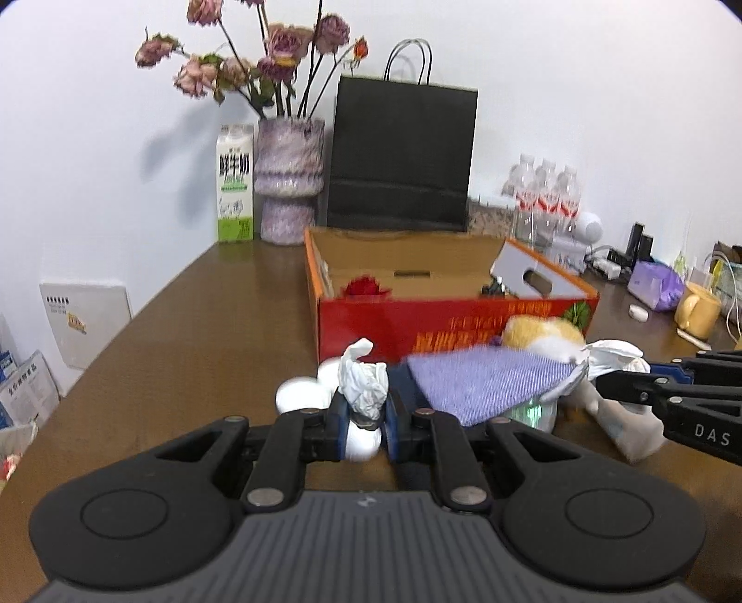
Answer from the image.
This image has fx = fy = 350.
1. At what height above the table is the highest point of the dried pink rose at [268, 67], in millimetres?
Around 326 millimeters
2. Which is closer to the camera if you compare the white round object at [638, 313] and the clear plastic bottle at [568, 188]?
The white round object
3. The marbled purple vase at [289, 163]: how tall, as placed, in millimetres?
Around 225 millimeters
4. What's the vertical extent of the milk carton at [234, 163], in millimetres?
Around 219 millimeters
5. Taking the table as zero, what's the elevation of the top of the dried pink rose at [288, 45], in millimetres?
Around 385 millimeters
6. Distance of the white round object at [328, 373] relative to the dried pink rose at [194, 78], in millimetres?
Around 477 millimeters
